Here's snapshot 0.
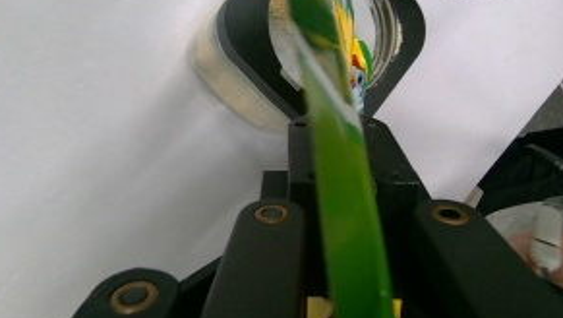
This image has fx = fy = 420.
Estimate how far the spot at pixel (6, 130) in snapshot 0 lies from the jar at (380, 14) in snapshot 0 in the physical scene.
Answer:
I'd say 17.6 cm.
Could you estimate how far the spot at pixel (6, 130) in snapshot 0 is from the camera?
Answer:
Estimated at 19.6 cm.
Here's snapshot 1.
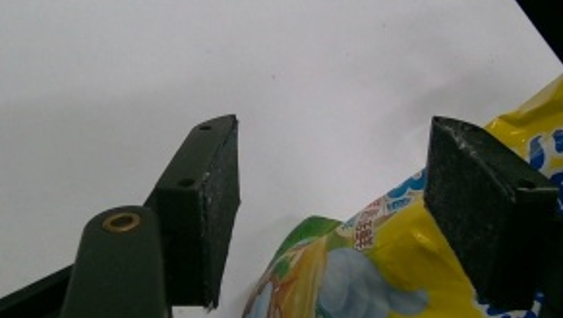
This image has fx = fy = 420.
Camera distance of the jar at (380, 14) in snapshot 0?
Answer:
Maybe 17.4 cm.
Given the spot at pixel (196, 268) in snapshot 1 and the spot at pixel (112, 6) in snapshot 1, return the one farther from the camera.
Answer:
It's the spot at pixel (112, 6) in snapshot 1.
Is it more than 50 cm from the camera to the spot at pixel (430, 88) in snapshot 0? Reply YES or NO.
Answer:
NO
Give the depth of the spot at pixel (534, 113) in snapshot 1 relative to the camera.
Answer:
I'd estimate 13.2 cm.
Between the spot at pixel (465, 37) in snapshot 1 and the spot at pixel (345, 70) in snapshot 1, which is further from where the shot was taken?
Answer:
Farther: the spot at pixel (465, 37) in snapshot 1
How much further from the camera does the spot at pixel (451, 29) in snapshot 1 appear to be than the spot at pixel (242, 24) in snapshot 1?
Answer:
15.3 cm more distance.
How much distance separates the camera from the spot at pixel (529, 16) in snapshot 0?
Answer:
Depth: 31.2 cm.
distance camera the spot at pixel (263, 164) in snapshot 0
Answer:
Its depth is about 24.4 cm.
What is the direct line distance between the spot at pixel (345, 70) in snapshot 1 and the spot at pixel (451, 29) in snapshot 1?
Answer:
About 18.8 cm.
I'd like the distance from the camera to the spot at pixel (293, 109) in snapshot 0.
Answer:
Roughly 16.0 cm from the viewpoint.
